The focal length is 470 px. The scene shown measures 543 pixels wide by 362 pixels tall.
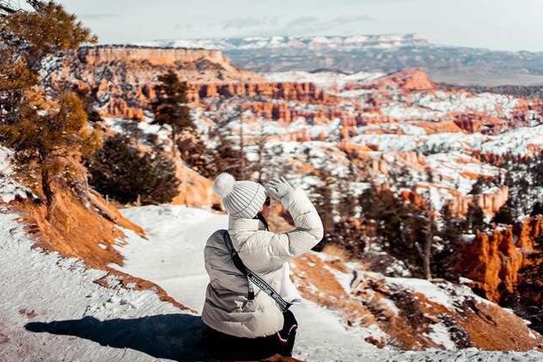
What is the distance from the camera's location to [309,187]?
111 feet

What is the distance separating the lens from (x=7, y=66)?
9.85 metres

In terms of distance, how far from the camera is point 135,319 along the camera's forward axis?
4789mm

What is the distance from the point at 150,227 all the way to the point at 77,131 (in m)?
4.98

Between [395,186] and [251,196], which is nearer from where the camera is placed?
[251,196]

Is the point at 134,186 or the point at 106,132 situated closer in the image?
the point at 134,186

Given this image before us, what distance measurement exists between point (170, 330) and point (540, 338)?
11.0 metres

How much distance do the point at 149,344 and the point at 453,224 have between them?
4283cm

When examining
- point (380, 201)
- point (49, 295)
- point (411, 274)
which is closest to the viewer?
point (49, 295)

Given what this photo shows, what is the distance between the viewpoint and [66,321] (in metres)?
4.65

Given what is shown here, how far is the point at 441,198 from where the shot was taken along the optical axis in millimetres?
70254

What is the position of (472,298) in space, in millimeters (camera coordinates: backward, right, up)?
(-12375, 5199, -3043)

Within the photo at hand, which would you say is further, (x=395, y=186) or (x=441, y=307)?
(x=395, y=186)

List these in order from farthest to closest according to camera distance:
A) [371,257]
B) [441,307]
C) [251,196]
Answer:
[371,257], [441,307], [251,196]

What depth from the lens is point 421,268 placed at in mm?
28237

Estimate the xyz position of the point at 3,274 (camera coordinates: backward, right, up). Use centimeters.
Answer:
(-538, -307, -108)

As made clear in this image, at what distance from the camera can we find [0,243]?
6008 mm

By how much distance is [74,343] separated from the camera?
4272 millimetres

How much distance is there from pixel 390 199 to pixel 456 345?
29874mm

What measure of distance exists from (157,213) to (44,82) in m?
15.5

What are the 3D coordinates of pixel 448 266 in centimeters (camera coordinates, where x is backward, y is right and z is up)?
(-3095, 1147, -552)

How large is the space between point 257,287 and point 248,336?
437 mm

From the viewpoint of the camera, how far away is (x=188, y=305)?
306 inches
